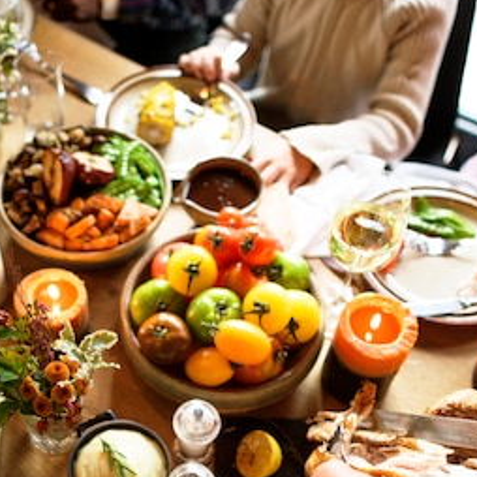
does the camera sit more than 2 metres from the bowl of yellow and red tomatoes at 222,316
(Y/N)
N
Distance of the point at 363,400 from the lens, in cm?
97.7 centimetres
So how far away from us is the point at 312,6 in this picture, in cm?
144.1 centimetres
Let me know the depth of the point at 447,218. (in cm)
117.5 centimetres
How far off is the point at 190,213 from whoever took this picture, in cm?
116.4 centimetres
